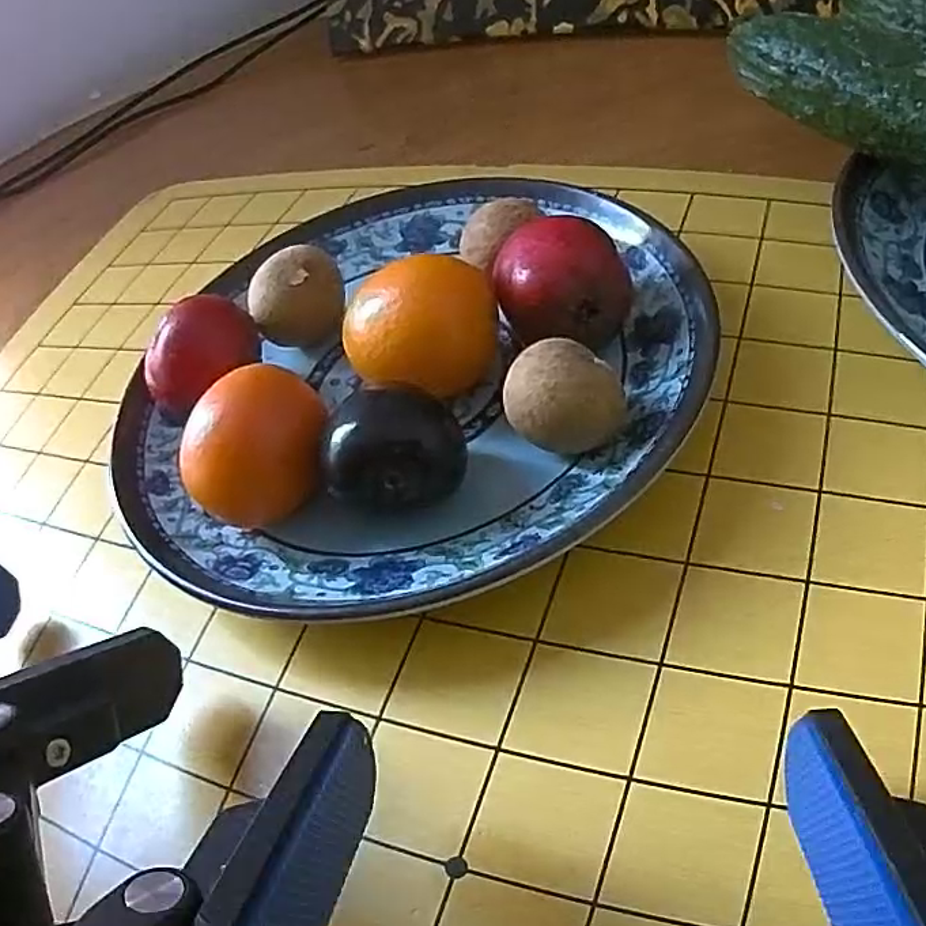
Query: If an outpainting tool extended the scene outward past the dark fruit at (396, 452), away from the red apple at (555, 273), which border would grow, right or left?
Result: Left
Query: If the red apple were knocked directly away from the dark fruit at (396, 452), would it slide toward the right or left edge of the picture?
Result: Right
